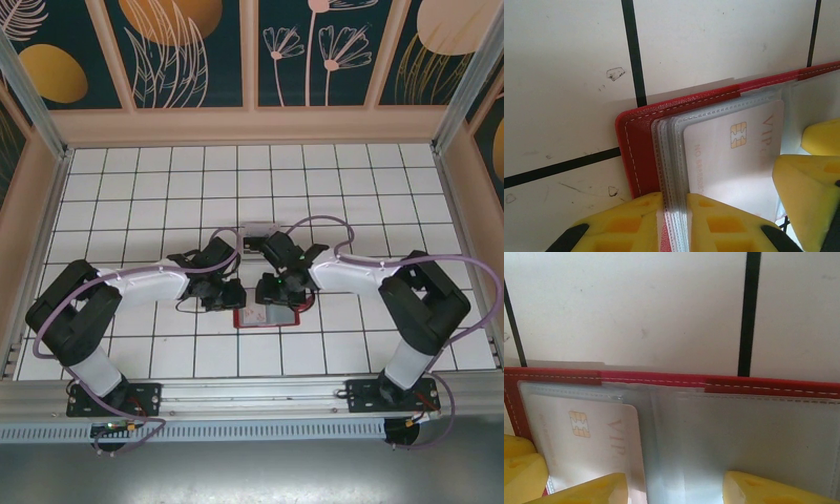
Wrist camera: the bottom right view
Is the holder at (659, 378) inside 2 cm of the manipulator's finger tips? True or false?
False

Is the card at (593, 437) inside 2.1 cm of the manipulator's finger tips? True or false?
False

